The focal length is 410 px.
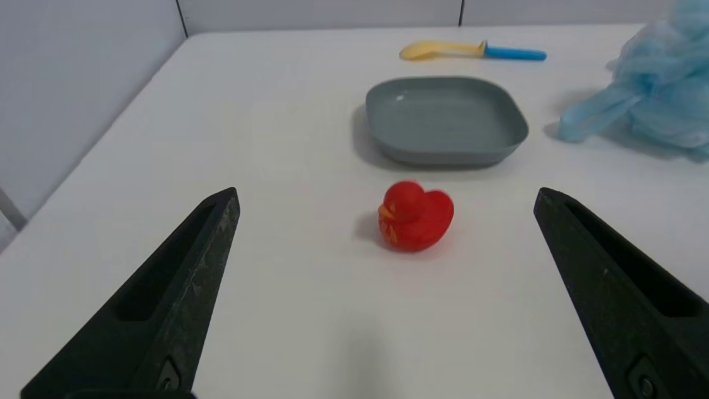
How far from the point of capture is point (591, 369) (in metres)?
0.20

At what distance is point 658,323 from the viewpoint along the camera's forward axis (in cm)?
7.3

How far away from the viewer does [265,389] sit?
19.6 centimetres

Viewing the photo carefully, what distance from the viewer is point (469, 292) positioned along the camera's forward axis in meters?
0.24

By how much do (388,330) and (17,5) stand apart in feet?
1.15

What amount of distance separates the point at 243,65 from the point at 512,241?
39.2 cm

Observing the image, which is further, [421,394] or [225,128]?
[225,128]

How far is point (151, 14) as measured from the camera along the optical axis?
19.45 inches

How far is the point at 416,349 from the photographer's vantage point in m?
0.21

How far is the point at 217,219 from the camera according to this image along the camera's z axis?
104 mm

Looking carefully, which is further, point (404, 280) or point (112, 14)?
point (112, 14)

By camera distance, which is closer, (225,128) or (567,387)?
(567,387)

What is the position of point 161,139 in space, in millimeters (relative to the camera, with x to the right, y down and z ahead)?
(-180, -56, 378)

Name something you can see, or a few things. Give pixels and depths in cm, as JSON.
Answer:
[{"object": "pouf", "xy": [681, 94], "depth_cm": 30.8}, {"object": "dish", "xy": [445, 119], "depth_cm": 38.2}]

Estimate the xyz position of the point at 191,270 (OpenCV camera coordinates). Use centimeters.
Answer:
(-3.5, 1.5, 8.6)

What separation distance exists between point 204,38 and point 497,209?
0.50 metres

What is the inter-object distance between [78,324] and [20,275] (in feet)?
0.22

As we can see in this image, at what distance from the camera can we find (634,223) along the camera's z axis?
0.28 metres
